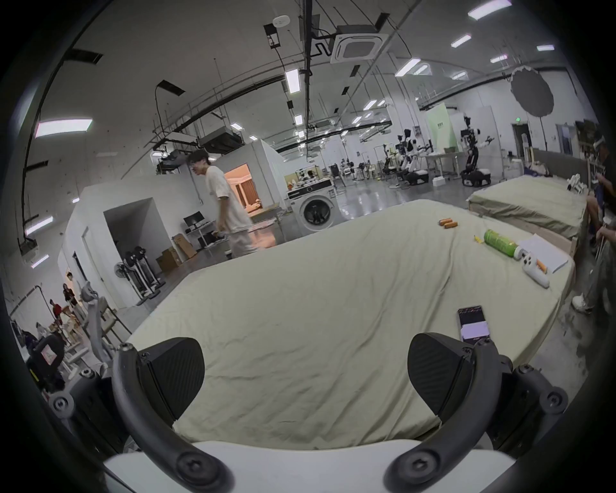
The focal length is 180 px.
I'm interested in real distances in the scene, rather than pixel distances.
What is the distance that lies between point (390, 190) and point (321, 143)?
4.769 meters

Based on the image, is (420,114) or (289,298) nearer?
(289,298)

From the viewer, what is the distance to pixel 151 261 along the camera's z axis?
15.926 ft

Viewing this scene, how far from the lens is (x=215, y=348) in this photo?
486mm

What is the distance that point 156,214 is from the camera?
4363 mm

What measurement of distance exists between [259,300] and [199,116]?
5.431 m

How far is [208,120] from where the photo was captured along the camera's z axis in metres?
6.030

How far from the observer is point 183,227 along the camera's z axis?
5.391 metres

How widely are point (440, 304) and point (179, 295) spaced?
133.7cm

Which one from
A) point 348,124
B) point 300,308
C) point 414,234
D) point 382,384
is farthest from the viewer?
point 348,124

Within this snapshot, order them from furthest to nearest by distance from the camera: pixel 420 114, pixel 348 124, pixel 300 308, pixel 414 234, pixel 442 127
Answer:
pixel 348 124 > pixel 420 114 > pixel 442 127 > pixel 414 234 > pixel 300 308

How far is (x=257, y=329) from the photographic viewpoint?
1.758 feet

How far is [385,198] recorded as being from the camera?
412.4 cm

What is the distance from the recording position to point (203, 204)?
6.293 metres

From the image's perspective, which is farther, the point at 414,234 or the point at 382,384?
the point at 414,234

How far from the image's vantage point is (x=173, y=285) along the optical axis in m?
3.178

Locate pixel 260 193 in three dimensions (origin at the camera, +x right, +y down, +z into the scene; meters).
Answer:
(-1.928, -2.181, 7.024)

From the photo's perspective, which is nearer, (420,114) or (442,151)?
(442,151)

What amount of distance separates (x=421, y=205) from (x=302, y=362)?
3.911ft

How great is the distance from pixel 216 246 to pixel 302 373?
19.387 ft

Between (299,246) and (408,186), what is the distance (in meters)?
4.714

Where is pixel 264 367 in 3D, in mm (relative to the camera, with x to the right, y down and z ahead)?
(-112, 307, 392)

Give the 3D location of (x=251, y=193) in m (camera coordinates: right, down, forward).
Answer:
(-2.411, -2.242, 7.239)
